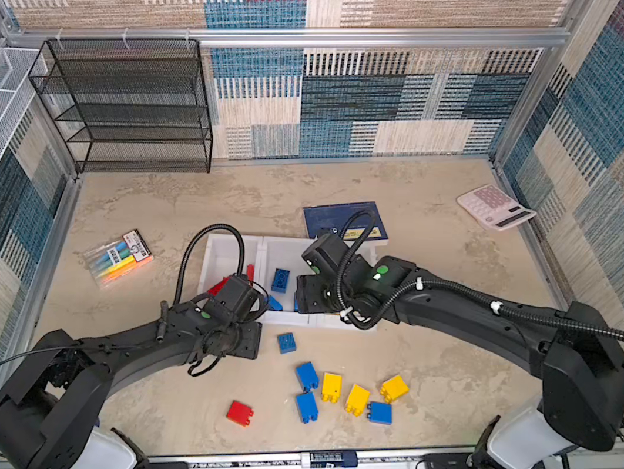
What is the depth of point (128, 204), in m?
1.153
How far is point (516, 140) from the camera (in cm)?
118.6
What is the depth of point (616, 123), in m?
0.845
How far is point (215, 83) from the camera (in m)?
1.083
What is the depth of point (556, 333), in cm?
46.2
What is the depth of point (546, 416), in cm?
48.5
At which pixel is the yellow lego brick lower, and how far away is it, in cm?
(358, 399), 81.6 cm
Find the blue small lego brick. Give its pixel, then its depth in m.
(287, 342), 0.890 m
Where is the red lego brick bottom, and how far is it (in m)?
(237, 411), 0.819 m
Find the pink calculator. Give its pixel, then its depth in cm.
(500, 211), 108.8 cm
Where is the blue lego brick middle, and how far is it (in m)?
(306, 373), 0.844 m
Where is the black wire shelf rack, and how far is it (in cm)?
(114, 104), 111.2 cm
